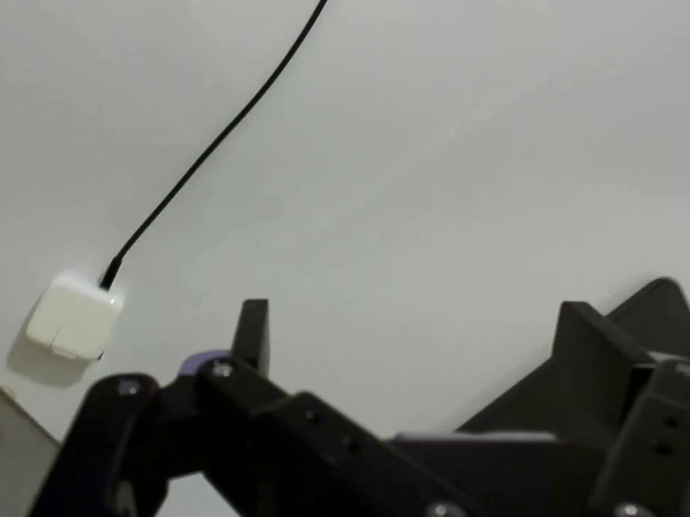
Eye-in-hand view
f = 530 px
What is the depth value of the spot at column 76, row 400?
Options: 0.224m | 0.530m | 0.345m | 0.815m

0.345m

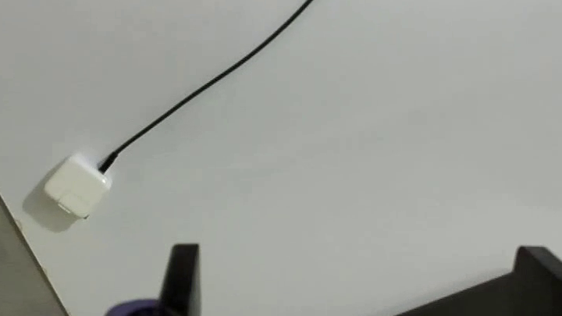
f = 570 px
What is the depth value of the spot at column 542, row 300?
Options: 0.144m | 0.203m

0.144m

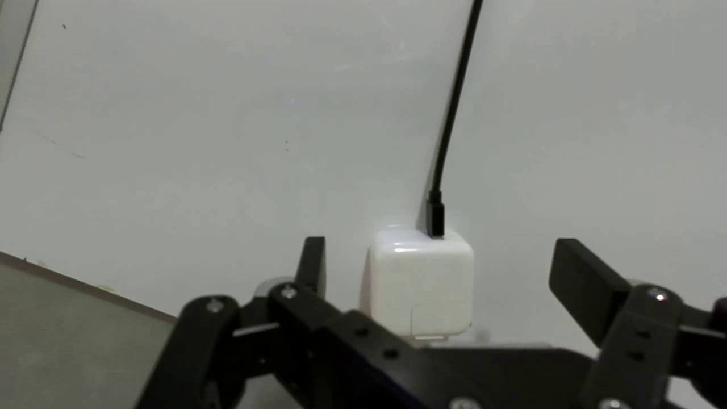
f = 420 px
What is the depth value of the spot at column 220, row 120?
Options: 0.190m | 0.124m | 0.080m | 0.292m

0.190m

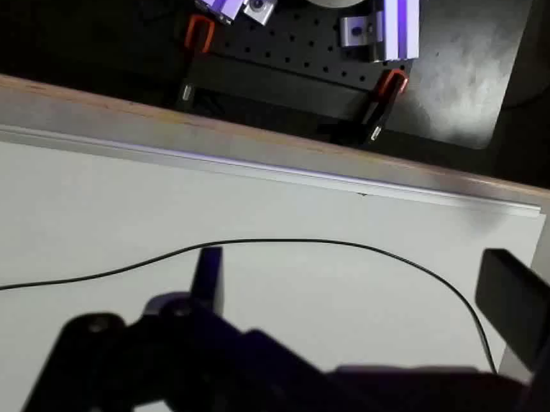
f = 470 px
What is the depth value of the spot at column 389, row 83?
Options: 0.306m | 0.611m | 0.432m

0.611m

